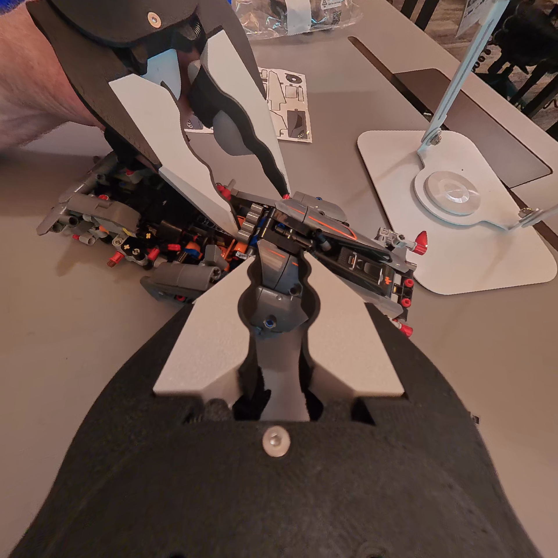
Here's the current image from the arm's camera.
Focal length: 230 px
how much farther the spot at pixel (546, 399) is than the spot at pixel (309, 366): 0.118 m
the spot at pixel (203, 175) compared to the spot at pixel (305, 364), nearer: The spot at pixel (305, 364)
the spot at pixel (185, 556) camera distance: 0.037 m
camera range to the spot at pixel (468, 248): 0.241 m
